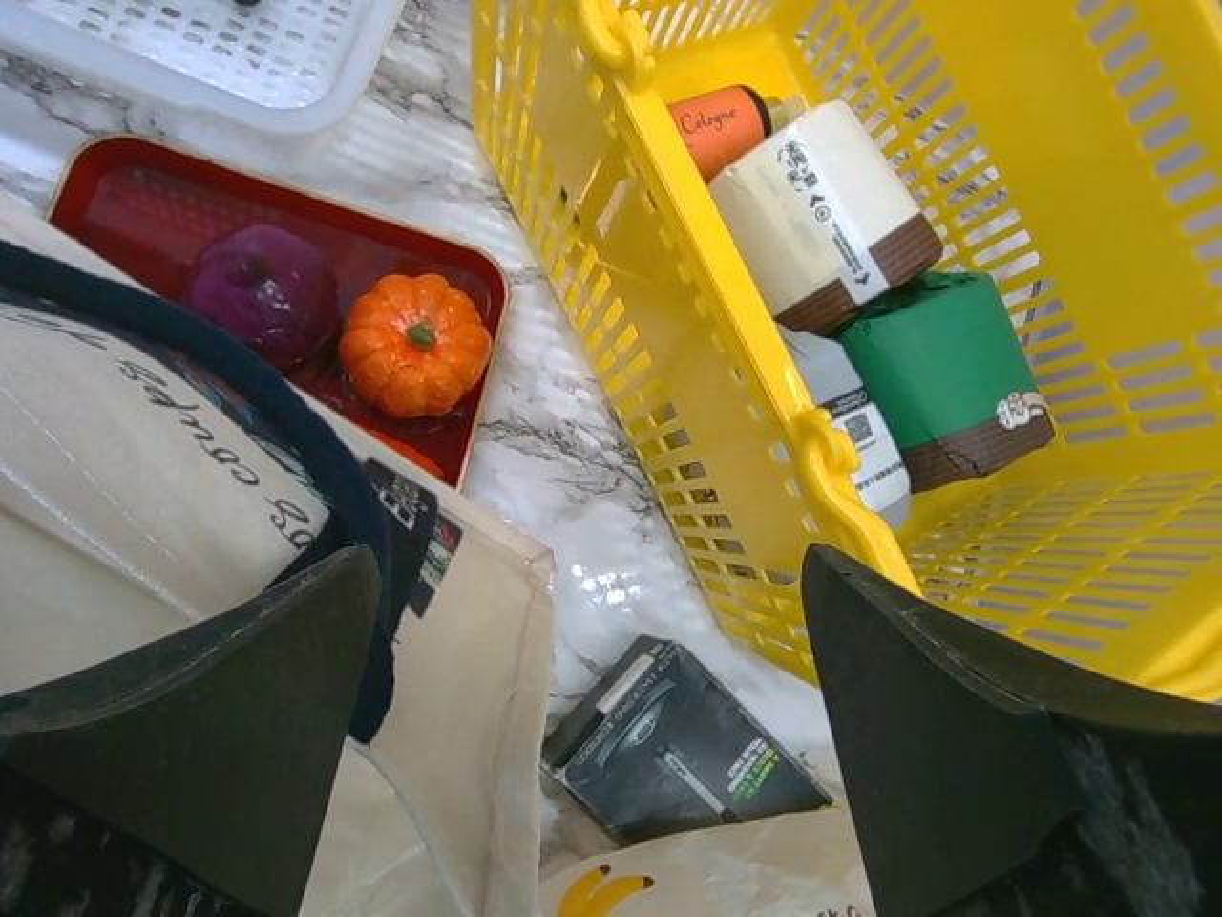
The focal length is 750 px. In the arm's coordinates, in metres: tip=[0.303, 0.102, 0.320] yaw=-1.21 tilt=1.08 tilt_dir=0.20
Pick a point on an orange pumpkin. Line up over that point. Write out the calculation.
Orange pumpkin: pixel (417, 342)
Going straight down, the gripper lands at: (448, 591)
Offset right in the image ~ -0.025 m
Offset up in the image ~ 0.128 m
Image right, in the arm's axes = (cos(yaw), sin(yaw)) = (cos(-1.21), sin(-1.21)) = (0.353, -0.936)
Image up, in the arm's axes = (-sin(yaw), cos(yaw)) = (0.936, 0.353)
Move = offset right * image right + offset up * image up = -0.025 * (0.353, -0.936) + 0.128 * (0.936, 0.353) = (0.111, 0.069) m
New position = tip + move = (0.303, 0.102) + (0.111, 0.069) = (0.414, 0.171) m
Distance to move = sqrt(0.111**2 + 0.069**2) = 0.131 m
Already lined up (within 0.02 m)? 0.131 >= 0.02, so no
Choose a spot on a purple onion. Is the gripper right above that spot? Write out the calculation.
Purple onion: pixel (260, 281)
Going straight down, the gripper lands at: (448, 591)
Offset right in the image ~ -0.102 m
Offset up in the image ~ 0.151 m
Image right, in the arm's axes = (cos(yaw), sin(yaw)) = (cos(-1.21), sin(-1.21)) = (0.353, -0.936)
Image up, in the arm's axes = (-sin(yaw), cos(yaw)) = (0.936, 0.353)
Move = offset right * image right + offset up * image up = -0.102 * (0.353, -0.936) + 0.151 * (0.936, 0.353) = (0.105, 0.149) m
New position = tip + move = (0.303, 0.102) + (0.105, 0.149) = (0.408, 0.251) m
Distance to move = sqrt(0.105**2 + 0.149**2) = 0.182 m
Lined up (within 0.02 m)? 0.182 >= 0.02, so no
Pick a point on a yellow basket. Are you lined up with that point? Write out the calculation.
Yellow basket: pixel (1051, 128)
Going straight down, the gripper lands at: (448, 591)
Offset right in the image ~ 0.318 m
Offset up in the image ~ 0.259 m
Image right, in the arm's axes = (cos(yaw), sin(yaw)) = (cos(-1.21), sin(-1.21)) = (0.353, -0.936)
Image up, in the arm's axes = (-sin(yaw), cos(yaw)) = (0.936, 0.353)
Move = offset right * image right + offset up * image up = 0.318 * (0.353, -0.936) + 0.259 * (0.936, 0.353) = (0.355, -0.206) m
New position = tip + move = (0.303, 0.102) + (0.355, -0.206) = (0.658, -0.104) m
Distance to move = sqrt(0.355**2 + (-0.206)**2) = 0.410 m
Lined up (within 0.02 m)? 0.410 >= 0.02, so no
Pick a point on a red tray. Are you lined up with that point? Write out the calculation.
Red tray: pixel (142, 201)
Going straight down, the gripper lands at: (448, 591)
Offset right in the image ~ -0.174 m
Offset up in the image ~ 0.212 m
Image right, in the arm's axes = (cos(yaw), sin(yaw)) = (cos(-1.21), sin(-1.21)) = (0.353, -0.936)
Image up, in the arm's axes = (-sin(yaw), cos(yaw)) = (0.936, 0.353)
Move = offset right * image right + offset up * image up = -0.174 * (0.353, -0.936) + 0.212 * (0.936, 0.353) = (0.137, 0.238) m
New position = tip + move = (0.303, 0.102) + (0.137, 0.238) = (0.440, 0.340) m
Distance to move = sqrt(0.137**2 + 0.238**2) = 0.275 m
Lined up (within 0.02 m)? 0.275 >= 0.02, so no
